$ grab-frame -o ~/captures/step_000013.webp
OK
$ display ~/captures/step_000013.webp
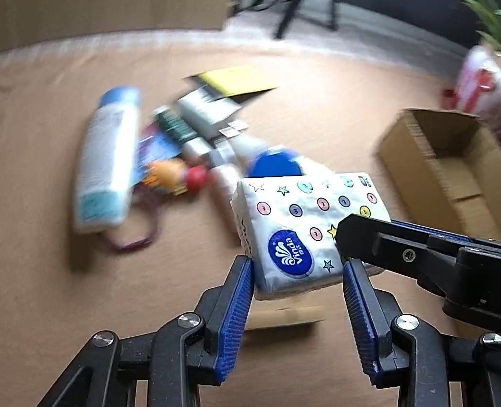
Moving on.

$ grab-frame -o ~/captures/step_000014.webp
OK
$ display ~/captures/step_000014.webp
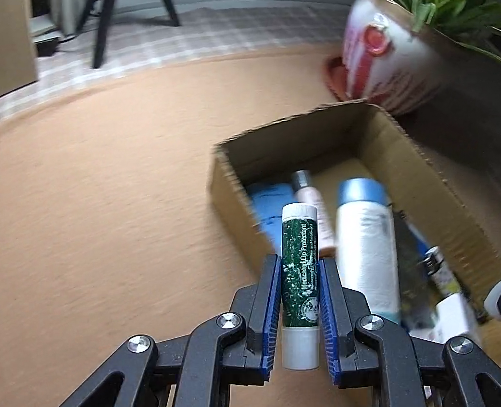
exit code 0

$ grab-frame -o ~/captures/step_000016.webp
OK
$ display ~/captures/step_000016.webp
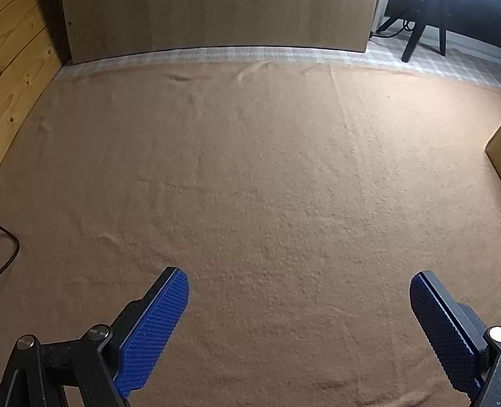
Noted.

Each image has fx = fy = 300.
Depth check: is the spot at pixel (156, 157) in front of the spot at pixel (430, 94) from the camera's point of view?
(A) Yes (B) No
(A) Yes

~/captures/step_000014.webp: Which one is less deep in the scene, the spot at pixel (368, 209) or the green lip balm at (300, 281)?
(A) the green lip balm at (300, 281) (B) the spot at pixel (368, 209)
(A) the green lip balm at (300, 281)

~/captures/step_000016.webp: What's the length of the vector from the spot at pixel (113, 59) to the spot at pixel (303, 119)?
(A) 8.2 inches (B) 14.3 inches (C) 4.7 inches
(B) 14.3 inches

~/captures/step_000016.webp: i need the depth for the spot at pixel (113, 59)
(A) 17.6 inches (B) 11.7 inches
(A) 17.6 inches

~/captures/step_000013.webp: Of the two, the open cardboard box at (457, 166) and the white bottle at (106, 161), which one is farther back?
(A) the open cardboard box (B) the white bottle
(A) the open cardboard box

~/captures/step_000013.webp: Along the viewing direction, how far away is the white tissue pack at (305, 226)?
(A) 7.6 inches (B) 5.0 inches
(B) 5.0 inches

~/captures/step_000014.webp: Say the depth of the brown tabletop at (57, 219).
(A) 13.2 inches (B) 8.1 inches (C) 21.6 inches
(B) 8.1 inches

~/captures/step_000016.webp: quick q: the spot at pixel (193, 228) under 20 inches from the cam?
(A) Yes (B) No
(A) Yes

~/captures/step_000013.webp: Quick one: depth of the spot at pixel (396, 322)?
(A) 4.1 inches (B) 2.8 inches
(B) 2.8 inches

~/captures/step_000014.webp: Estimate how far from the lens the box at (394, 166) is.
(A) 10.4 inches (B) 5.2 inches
(A) 10.4 inches

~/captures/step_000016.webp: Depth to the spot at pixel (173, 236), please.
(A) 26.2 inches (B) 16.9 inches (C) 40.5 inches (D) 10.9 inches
(D) 10.9 inches

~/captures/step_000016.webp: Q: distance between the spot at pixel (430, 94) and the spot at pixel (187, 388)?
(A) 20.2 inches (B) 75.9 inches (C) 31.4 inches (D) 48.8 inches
(A) 20.2 inches

